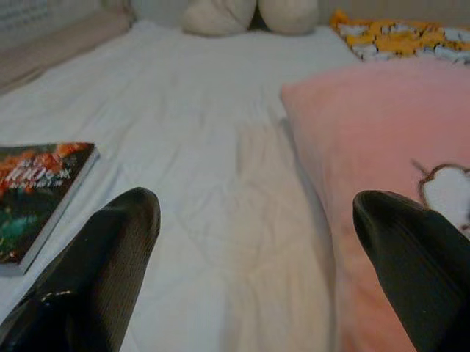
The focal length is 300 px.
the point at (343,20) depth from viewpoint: 119 cm
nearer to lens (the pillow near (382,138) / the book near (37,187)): the pillow
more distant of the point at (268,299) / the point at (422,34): the point at (422,34)
